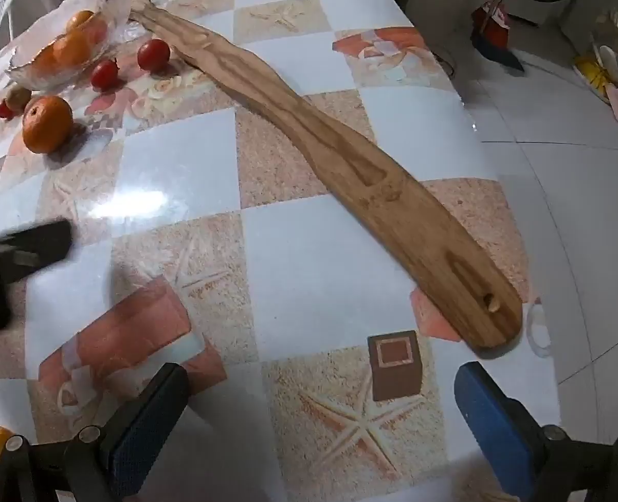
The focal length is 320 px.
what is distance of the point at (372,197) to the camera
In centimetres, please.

12.1 cm

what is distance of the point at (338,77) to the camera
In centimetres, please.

16.1 cm

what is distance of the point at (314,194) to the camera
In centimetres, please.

13.4 cm

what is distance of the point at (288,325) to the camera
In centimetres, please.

11.5 cm

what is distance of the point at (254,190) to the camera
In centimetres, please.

13.6 cm

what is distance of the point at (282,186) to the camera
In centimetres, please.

13.6 cm

